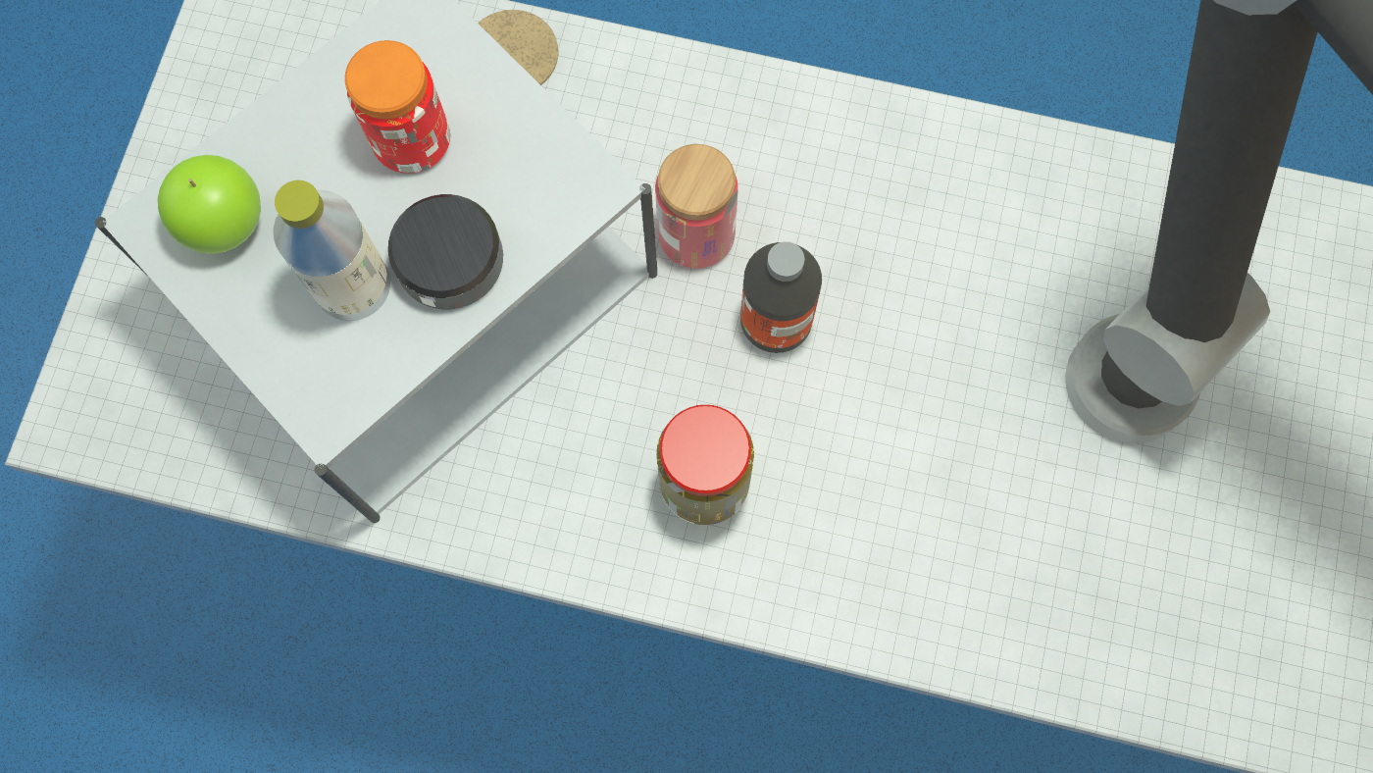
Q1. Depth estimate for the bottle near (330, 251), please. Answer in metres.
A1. ~1.00 m

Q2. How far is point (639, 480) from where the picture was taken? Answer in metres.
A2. ~1.28 m

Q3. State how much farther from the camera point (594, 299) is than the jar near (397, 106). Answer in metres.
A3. ~0.26 m

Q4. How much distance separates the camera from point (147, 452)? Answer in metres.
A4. ~1.29 m

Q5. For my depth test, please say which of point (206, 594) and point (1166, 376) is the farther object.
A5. point (206, 594)

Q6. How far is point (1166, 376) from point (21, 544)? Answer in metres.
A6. ~1.66 m

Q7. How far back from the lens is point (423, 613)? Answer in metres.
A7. ~2.04 m

